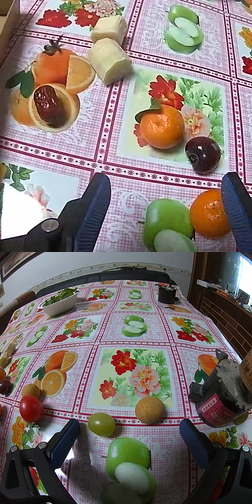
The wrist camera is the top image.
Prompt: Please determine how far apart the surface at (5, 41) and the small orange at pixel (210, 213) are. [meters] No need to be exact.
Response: 0.24m.

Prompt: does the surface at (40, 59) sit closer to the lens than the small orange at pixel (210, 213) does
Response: No.

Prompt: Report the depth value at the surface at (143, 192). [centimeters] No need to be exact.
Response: 18cm.

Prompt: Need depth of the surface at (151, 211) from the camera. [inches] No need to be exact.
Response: 7in.

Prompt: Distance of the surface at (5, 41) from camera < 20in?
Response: Yes.

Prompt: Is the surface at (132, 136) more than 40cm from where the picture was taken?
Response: No.

